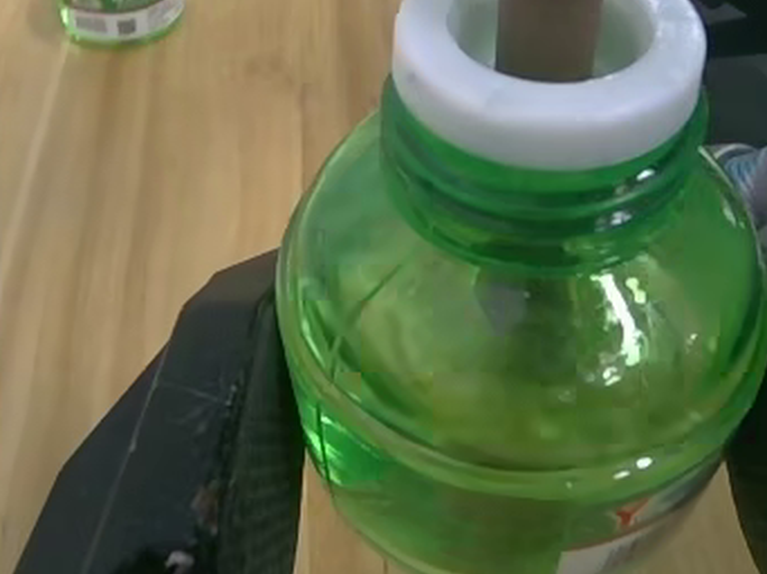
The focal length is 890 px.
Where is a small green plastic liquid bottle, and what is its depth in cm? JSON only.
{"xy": [523, 330], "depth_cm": 6.6}
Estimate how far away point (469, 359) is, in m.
0.066
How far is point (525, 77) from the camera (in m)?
0.064
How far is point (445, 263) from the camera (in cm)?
6.6
